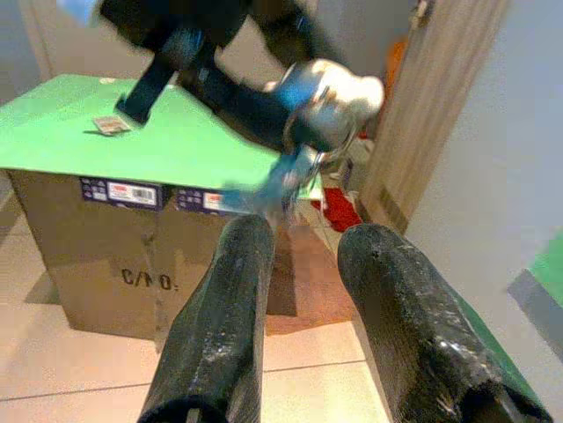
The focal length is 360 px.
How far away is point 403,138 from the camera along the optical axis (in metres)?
1.082

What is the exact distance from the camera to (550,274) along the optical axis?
1.524ft

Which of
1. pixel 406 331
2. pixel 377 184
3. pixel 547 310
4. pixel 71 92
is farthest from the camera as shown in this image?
pixel 377 184

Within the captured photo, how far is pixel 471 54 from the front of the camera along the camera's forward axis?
80.6cm

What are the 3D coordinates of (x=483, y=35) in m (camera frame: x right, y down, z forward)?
(0.448, -0.379, 0.773)

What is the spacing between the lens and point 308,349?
3.205 ft

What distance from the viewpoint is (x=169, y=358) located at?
6.0cm

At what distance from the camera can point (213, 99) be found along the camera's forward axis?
14.0cm

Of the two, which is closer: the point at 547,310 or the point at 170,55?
the point at 170,55

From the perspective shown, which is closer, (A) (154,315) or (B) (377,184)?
(A) (154,315)

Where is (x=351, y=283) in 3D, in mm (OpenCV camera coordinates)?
(20, 20, 96)

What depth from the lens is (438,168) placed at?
0.729 m

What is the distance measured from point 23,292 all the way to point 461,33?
138.7 cm

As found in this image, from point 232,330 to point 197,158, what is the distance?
0.620 metres

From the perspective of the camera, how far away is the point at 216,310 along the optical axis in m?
0.062

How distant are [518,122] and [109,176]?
2.132 ft

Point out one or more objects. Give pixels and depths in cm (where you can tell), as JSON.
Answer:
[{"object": "keys", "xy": [311, 122], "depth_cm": 14.1}, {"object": "cardboard box", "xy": [113, 238]}]

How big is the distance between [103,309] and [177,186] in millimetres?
514
